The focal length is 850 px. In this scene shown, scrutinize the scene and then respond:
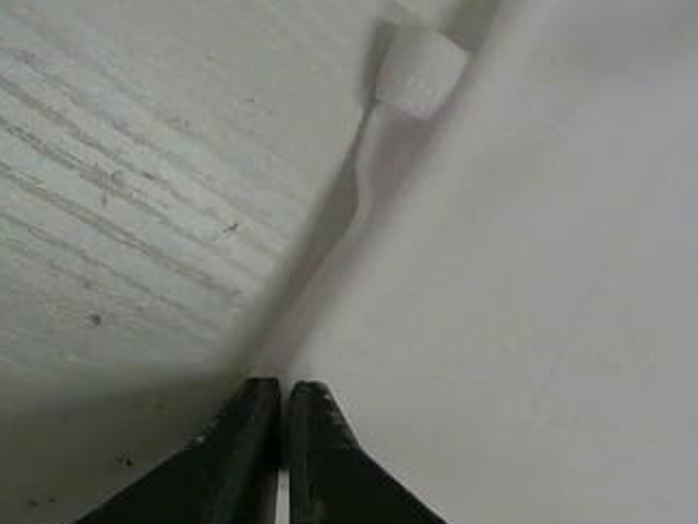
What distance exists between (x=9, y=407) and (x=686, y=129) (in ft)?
0.614

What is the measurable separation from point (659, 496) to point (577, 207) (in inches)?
4.07

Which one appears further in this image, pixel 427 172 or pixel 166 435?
pixel 427 172

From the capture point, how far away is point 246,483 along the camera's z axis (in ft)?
0.344

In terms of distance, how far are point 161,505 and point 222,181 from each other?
0.065 meters

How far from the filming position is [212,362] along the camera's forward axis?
0.467ft

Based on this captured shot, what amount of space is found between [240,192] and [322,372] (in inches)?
1.45

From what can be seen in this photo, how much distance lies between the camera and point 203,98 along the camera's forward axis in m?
0.136

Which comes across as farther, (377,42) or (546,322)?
(546,322)

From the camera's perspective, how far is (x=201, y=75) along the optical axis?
0.443 feet

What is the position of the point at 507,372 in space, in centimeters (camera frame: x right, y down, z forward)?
(3.6, 2.5, 19.4)

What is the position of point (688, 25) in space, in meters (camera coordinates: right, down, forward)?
(0.088, -0.061, 0.226)

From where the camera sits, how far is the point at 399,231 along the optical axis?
16.5 centimetres

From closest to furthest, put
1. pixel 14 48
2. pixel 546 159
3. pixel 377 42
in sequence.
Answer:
pixel 14 48 < pixel 377 42 < pixel 546 159

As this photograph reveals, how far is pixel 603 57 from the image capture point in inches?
7.96

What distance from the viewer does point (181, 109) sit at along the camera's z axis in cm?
13.3

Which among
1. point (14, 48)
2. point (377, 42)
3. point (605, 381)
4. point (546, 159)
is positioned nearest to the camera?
point (14, 48)

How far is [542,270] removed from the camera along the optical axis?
0.198 meters

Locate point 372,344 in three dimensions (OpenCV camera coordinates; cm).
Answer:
(0.4, 1.6, 16.3)

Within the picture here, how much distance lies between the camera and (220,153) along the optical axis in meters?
0.139

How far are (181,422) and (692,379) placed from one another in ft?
0.573

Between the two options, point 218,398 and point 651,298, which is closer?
point 218,398

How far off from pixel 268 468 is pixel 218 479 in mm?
32
